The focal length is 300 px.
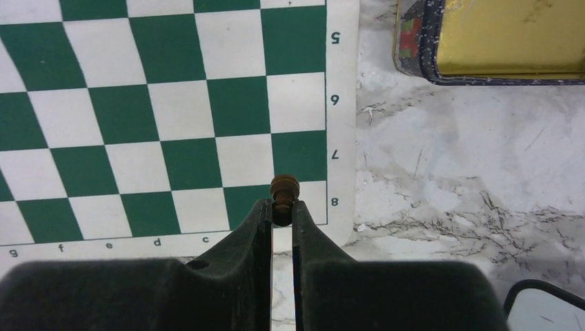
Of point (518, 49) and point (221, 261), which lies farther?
point (518, 49)

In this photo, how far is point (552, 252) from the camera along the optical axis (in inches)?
9.82

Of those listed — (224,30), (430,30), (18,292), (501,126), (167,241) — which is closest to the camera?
(18,292)

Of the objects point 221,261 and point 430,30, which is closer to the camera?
point 221,261

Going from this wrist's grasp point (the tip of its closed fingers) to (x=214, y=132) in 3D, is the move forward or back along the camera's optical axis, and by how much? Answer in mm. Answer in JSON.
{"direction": "forward", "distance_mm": 48}

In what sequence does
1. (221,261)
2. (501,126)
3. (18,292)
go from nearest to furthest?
1. (18,292)
2. (221,261)
3. (501,126)

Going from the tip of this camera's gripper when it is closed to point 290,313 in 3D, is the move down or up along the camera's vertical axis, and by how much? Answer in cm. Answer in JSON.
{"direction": "down", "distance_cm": 11.1}

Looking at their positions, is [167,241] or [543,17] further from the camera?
[167,241]

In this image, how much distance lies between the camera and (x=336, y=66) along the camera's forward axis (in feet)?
0.605

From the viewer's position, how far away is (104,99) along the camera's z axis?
0.186m

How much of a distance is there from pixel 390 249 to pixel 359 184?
2.61 inches

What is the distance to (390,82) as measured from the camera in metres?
0.190

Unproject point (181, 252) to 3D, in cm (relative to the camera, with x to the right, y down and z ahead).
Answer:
(-8.9, 6.7, 23.4)

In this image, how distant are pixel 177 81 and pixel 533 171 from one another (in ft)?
0.846

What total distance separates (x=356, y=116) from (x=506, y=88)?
101 mm

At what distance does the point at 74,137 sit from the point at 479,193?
0.946ft

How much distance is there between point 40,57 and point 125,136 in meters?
0.063

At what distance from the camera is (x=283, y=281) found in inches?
9.83

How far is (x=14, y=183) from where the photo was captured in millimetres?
206

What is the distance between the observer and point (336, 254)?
81mm

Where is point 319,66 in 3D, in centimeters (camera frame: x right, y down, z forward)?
(1.5, -6.2, 18.4)

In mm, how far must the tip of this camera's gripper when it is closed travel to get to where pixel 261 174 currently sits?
65

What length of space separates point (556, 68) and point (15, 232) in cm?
39.2

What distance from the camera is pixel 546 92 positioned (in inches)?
7.75

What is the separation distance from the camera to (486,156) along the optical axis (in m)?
0.213

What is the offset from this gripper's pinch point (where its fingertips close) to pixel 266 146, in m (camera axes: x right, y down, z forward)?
(-0.013, -0.033, 0.054)

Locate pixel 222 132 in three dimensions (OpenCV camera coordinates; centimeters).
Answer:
(-4.7, -2.3, 19.8)
